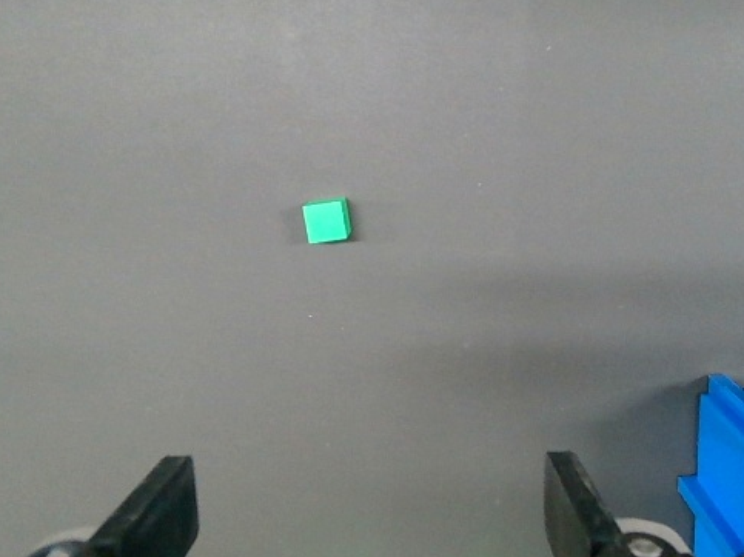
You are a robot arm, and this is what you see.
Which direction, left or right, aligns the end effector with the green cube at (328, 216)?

left

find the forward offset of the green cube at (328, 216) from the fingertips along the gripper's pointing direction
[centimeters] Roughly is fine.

40

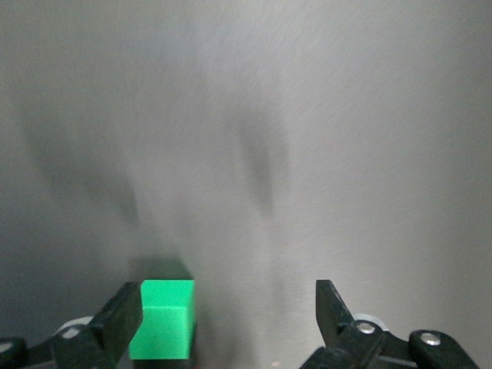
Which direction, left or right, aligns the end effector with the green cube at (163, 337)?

left

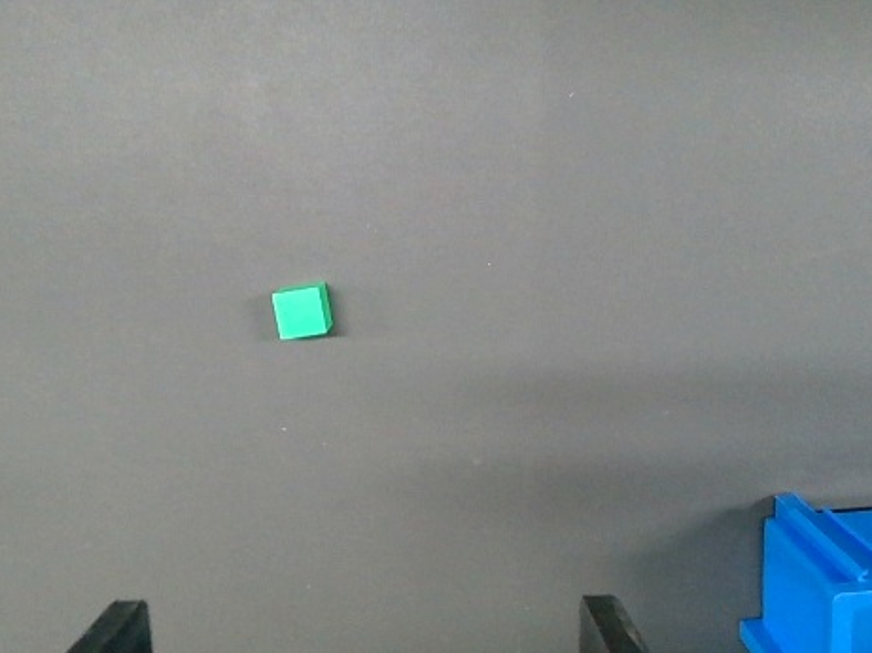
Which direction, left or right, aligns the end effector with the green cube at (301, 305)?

left

